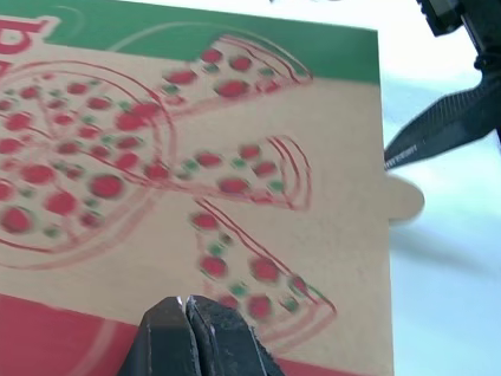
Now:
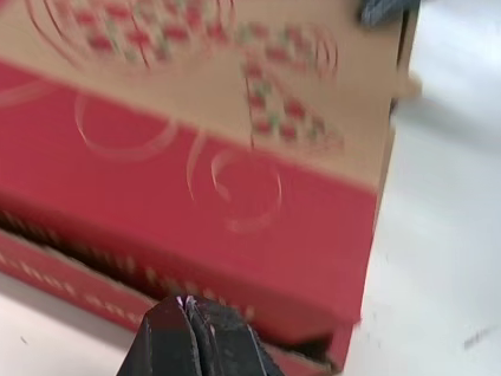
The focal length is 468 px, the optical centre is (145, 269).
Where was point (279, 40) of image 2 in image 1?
[234, 168]
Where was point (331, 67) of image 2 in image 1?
[305, 194]
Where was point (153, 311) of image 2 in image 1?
on the gripper
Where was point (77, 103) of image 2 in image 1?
out of view
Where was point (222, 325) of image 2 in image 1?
on the gripper
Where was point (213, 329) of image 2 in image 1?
on the gripper
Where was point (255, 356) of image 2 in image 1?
on the gripper
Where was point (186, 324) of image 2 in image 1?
on the gripper
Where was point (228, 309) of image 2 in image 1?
on the gripper
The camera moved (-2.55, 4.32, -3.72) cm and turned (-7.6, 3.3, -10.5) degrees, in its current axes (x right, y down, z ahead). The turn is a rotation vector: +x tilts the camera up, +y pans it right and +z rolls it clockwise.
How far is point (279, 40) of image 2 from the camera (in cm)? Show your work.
Same point in image 1: (234, 168)
Lens distortion: small
Corrected for the turn = (234, 168) rotated by (7.6, -3.3, 10.5) degrees = (232, 119)
Parallax in y = 119 - 40 = 79 px
Pixels from centre = 119 - 269 = -150 px
Depth = (focal length * move down - pixels from centre * move ahead) / parallax = (468 * 4.32 - (-150) * (-3.72)) / 79 = (2021.76 - 558) / 79 = 1463.76 / 79 = 18.5 cm
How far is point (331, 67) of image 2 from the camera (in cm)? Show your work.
Same point in image 1: (305, 194)
Lens distortion: small
Corrected for the turn = (305, 194) rotated by (7.6, -3.3, 10.5) degrees = (296, 160)
Parallax in y = 160 - 67 = 93 px
Pixels from centre = 160 - 269 = -109 px
Depth = (focal length * move down - pixels from centre * move ahead) / parallax = (468 * 4.32 - (-109) * (-3.72)) / 93 = (2021.76 - 405.48) / 93 = 1616.28 / 93 = 17.4 cm
